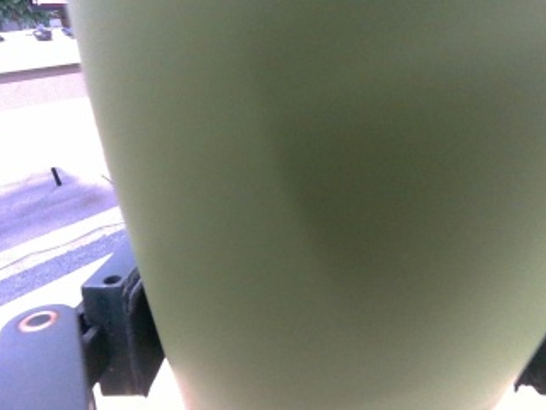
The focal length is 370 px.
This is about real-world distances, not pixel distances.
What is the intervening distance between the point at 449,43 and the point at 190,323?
54 millimetres

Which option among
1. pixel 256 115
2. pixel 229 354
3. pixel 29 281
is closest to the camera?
pixel 256 115

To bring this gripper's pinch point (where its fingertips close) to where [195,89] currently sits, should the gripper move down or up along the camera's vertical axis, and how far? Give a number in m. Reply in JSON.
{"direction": "up", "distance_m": 0.020}

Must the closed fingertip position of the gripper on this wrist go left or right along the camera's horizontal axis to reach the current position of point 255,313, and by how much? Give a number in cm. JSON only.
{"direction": "left", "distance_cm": 1.8}

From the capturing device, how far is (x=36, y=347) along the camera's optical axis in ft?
0.21

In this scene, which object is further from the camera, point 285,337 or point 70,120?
point 70,120

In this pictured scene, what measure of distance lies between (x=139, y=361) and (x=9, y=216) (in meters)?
2.11

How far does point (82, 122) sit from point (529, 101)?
65.69 inches

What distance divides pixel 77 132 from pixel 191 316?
5.385ft

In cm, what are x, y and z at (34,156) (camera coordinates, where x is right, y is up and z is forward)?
(-88.9, 18.2, 142.4)

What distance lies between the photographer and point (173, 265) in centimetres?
5.6

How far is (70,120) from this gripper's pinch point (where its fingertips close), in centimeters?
159.1

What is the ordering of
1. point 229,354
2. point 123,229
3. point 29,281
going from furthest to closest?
point 123,229, point 29,281, point 229,354

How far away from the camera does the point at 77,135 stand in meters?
1.49

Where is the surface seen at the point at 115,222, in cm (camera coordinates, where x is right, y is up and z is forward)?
(-71.4, -8.1, 171.5)

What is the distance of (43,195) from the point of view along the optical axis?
1.96 metres

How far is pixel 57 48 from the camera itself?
1359 millimetres

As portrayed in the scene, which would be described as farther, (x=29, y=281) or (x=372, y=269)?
(x=29, y=281)

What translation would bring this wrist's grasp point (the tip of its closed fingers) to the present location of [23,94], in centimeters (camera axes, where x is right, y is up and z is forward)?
(-87.8, 38.9, 120.4)

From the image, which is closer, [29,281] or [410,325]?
[410,325]

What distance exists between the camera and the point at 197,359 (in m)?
0.07

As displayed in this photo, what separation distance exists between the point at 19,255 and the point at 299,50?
182.6cm

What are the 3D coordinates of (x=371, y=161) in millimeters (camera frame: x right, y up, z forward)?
(11, 5, 41)

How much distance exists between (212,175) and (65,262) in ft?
5.43

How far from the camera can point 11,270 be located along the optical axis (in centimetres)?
145.3

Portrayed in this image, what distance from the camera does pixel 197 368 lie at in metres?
0.07

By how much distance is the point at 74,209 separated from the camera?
1.83 m
